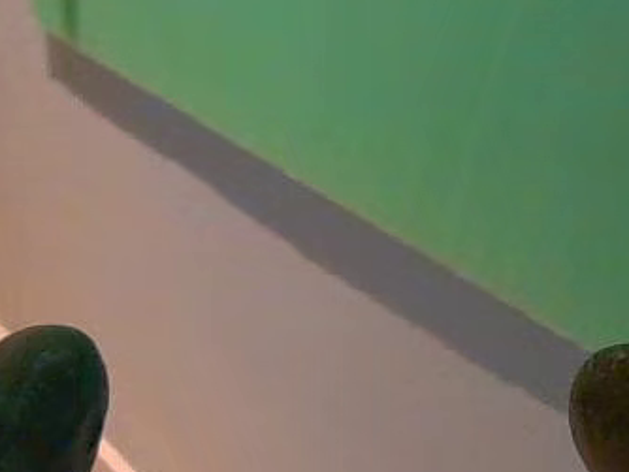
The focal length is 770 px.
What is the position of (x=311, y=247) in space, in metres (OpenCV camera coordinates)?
(-0.002, 0.008, 0.463)

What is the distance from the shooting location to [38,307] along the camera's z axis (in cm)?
85.0

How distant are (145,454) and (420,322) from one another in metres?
0.477

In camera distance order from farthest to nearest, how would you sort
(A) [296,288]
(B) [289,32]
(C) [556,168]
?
(A) [296,288]
(B) [289,32]
(C) [556,168]

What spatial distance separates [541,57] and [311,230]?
18.5 centimetres

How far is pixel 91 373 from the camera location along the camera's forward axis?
0.093 metres

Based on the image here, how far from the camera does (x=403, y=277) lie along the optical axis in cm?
41.7

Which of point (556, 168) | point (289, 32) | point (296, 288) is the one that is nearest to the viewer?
point (556, 168)

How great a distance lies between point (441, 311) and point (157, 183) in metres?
0.257

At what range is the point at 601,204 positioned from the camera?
31.0 centimetres

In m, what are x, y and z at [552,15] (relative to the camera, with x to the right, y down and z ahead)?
(0.090, -0.083, 0.303)

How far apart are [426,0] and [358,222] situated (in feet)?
0.425

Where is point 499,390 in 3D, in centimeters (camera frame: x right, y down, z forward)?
(9.5, 8.0, 39.2)

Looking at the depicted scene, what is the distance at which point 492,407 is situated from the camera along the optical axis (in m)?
0.401

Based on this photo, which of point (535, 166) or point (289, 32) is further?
point (289, 32)

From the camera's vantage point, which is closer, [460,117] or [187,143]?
[460,117]

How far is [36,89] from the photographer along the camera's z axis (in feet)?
2.163

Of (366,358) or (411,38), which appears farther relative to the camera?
(366,358)

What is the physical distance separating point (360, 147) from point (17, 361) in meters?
0.320

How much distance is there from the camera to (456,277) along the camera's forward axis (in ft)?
1.272

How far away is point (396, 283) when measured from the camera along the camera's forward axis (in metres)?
0.421

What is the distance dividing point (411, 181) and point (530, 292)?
3.03 inches

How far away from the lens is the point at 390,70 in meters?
0.364
